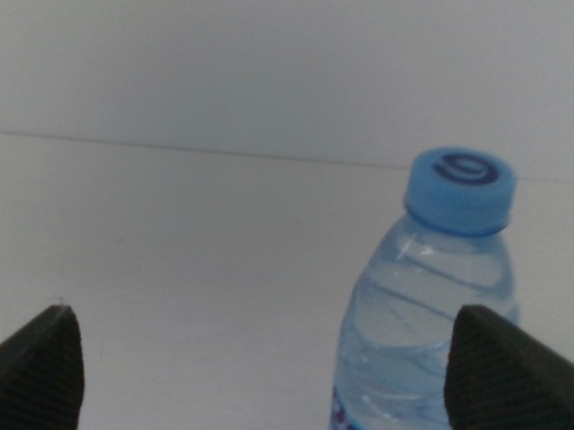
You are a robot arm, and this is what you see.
Query: how far left or right do the fingers have to go to be in line with the bottle at column 439, row 268
Give it in centimeters. Roughly is fine.
Result: right by 6
Query: tcp to the bottle at column 439, row 268 along the approach axis, how far
Give it in centimeters. Roughly is fine.
Result: 7
